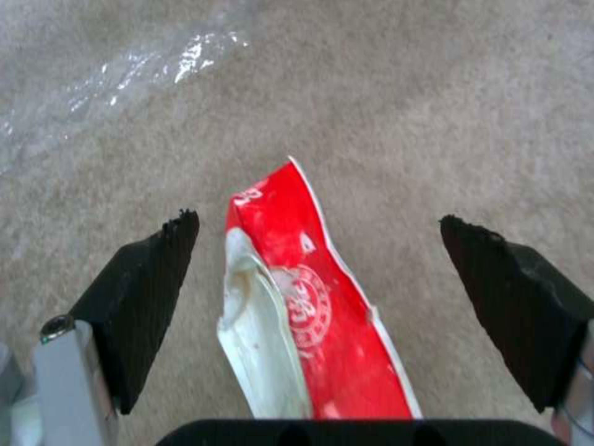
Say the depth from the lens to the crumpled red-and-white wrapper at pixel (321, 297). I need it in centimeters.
19.1 centimetres
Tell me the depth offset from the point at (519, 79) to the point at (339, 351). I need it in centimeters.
-9.6 centimetres
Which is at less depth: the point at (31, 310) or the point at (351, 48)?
The point at (31, 310)
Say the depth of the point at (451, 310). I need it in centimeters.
22.0 centimetres
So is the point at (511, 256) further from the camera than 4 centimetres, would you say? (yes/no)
Yes
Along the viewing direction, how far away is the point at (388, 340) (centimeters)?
19.1 centimetres
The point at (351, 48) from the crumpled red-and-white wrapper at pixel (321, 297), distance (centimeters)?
19.1 centimetres
